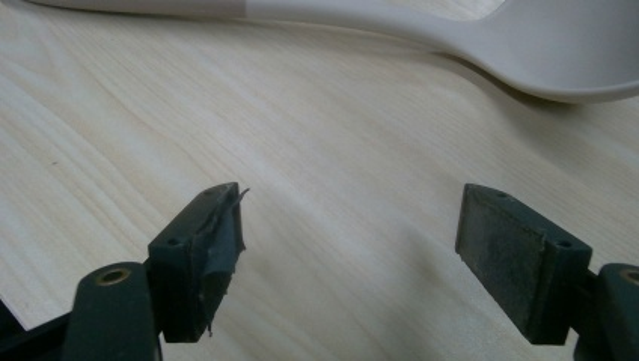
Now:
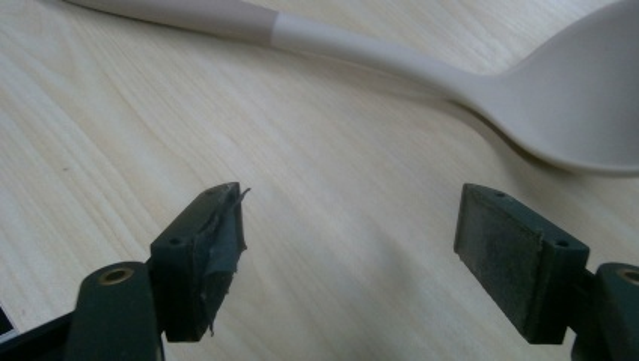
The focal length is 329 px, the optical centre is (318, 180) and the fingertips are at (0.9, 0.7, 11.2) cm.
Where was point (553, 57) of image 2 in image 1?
out of view
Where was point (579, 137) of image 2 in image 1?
[572, 68]
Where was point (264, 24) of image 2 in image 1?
out of view
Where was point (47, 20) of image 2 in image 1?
[21, 24]
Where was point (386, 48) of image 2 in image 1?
[363, 7]
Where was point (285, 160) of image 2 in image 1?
[275, 128]
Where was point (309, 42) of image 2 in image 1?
[284, 11]
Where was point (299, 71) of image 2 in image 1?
[278, 42]
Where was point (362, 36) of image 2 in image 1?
out of view
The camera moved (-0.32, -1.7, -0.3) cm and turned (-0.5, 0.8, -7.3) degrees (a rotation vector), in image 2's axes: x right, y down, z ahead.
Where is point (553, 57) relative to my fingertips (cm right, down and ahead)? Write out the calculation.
Match in image 1: out of view, so can't triangulate
Depth ≈ 16.2 cm
Right of the camera = (x - centre x) · depth / focal length = (553 - 318) · 16.2 / 329 = 11.6 cm
Down from the camera = (y - centre y) · depth / focal length = (57 - 180) · 16.2 / 329 = -6.1 cm
From the fingertips = (right, down, depth) - fingertips = (11.6, -6.1, 16.2) - (0.9, 0.7, 11.2) = (10.7, -6.8, 5.0) cm
Between the fingers? no
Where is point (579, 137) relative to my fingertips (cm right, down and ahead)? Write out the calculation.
Match in image 1: (572, 68)
Lens distortion: small
With the camera's turn undone = (572, 68) rotated by (0.5, -0.8, 7.3) degrees = (578, 99)
Shift in y = 99 - 137 = -38 px
Pixels from centre = 99 - 180 = -81 px
Depth = (focal length · move down - pixels from centre · move ahead) / shift = (329 · (-1.7) - (-81) · (-0.3)) / (-38) = (-559.3 - 24.3) / (-38) = -583.6 / (-38) = 15.4 cm
Right of the camera ≈ 12.4 cm
Down from the camera ≈ -2.0 cm
From the fingertips = (right, down, depth) - fingertips = (12.4, -2.0, 15.4) - (0.9, 0.7, 11.2) = (11.5, -2.7, 4.2) cm
Between the fingers? no
